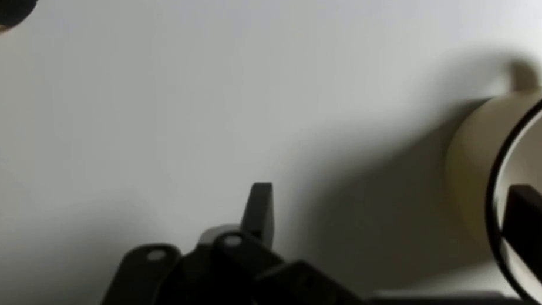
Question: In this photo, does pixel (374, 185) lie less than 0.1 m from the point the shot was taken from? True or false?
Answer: False.

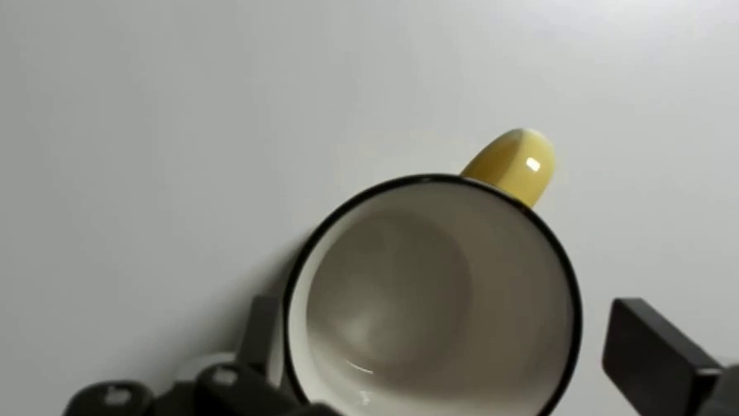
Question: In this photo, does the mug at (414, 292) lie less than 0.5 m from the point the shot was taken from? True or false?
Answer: True.

